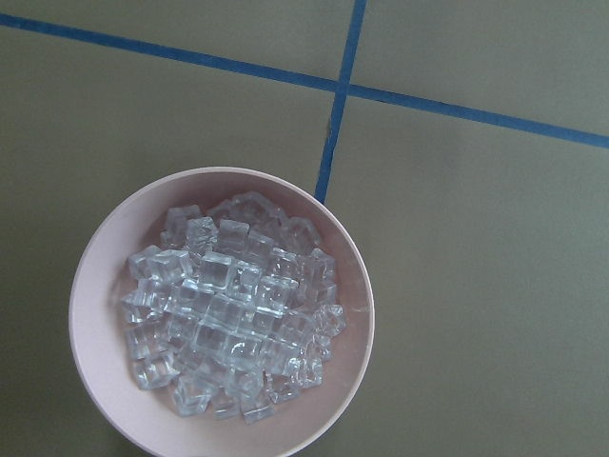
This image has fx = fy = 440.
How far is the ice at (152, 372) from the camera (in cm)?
32.4
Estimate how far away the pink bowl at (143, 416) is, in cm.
29.1
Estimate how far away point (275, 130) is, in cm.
38.7
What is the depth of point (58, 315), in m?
0.386
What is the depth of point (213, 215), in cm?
34.7
